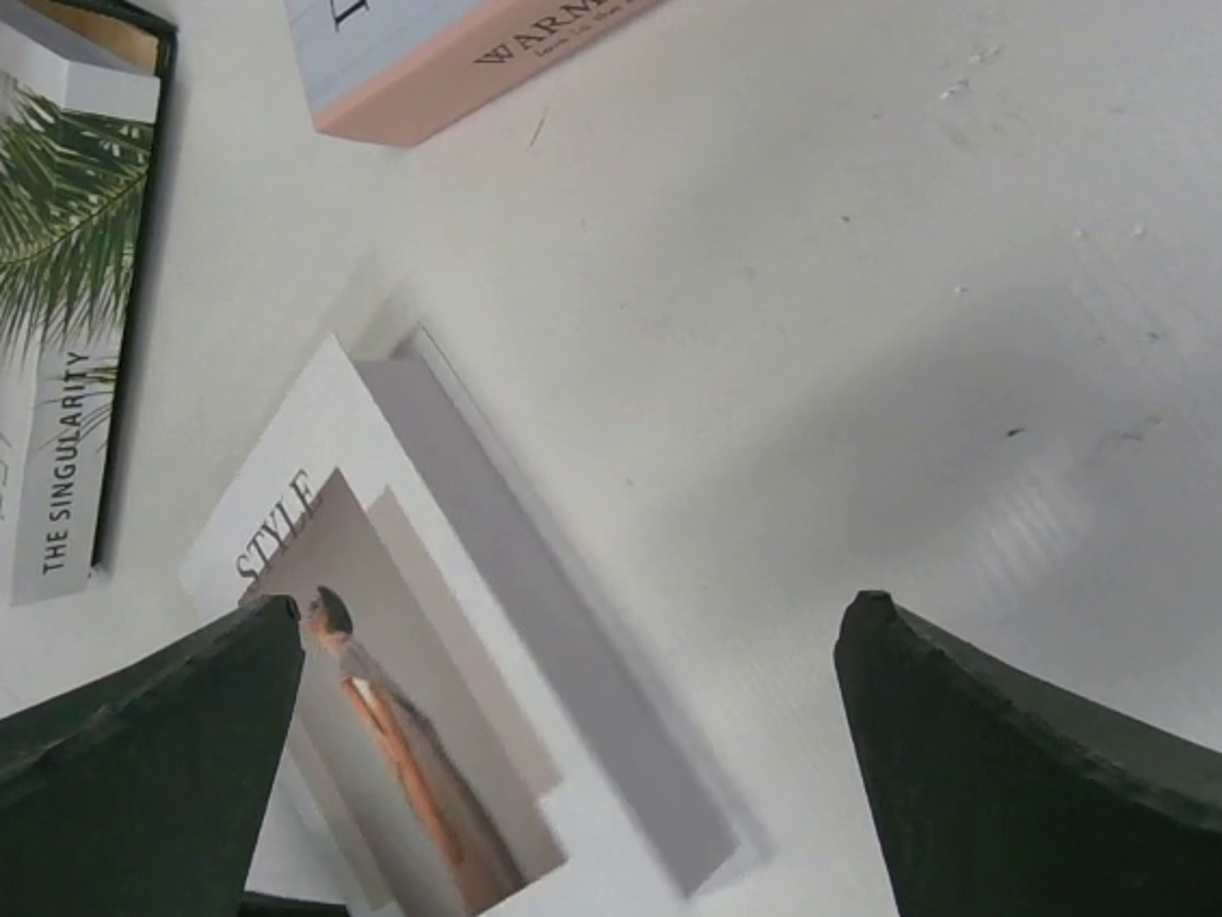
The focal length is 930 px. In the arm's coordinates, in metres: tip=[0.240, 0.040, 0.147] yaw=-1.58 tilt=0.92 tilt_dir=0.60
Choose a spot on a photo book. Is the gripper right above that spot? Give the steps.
Photo book: pixel (496, 805)
Going straight down, the gripper lands at: (851, 483)
Offset right in the picture ≈ -0.096 m
Offset up in the picture ≈ -0.109 m
Picture right, in the arm's axes = (cos(yaw), sin(yaw)) = (cos(-1.58), sin(-1.58)) = (-0.009, -1.000)
Picture up, in the arm's axes = (-sin(yaw), cos(yaw)) = (1.000, -0.009)
Move = offset right × picture right + offset up × picture up = -0.096 × (-0.009, -1.000) + (-0.109) × (1.000, -0.009) = (-0.108, 0.097) m
Goal = tip + move = (0.240, 0.040) + (-0.108, 0.097) = (0.132, 0.137) m
Length of the move = √((-0.108)² + 0.097²) = 0.145 m
Lined up (within 0.02 m)? 0.145 ≥ 0.02, so no
